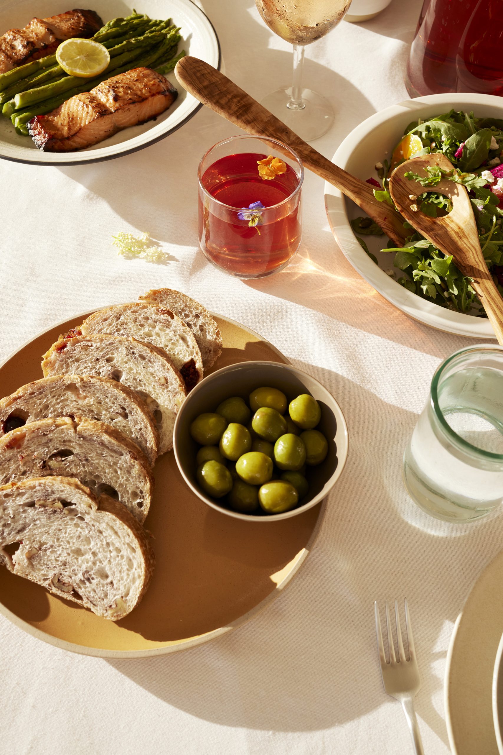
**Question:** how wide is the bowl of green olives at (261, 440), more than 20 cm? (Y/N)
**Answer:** N

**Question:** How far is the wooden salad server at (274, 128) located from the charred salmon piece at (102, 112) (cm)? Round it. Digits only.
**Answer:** 15

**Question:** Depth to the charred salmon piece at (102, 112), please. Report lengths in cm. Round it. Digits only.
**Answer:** 70

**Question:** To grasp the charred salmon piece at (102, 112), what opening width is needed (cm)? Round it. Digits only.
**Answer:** 4

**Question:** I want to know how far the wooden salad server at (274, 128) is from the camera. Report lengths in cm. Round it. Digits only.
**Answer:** 67

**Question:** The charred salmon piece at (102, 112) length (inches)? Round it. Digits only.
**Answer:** 5

